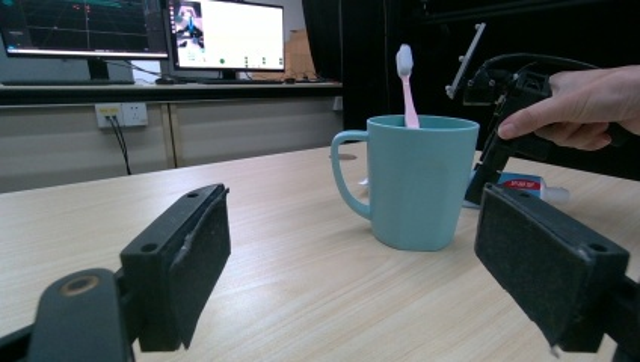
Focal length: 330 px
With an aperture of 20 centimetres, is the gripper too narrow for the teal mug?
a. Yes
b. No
b
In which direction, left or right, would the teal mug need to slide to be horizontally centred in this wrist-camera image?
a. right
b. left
b
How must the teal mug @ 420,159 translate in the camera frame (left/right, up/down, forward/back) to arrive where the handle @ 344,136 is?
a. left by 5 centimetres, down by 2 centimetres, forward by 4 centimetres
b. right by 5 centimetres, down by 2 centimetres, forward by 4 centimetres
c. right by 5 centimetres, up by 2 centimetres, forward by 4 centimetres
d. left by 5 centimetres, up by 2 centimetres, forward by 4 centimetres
d
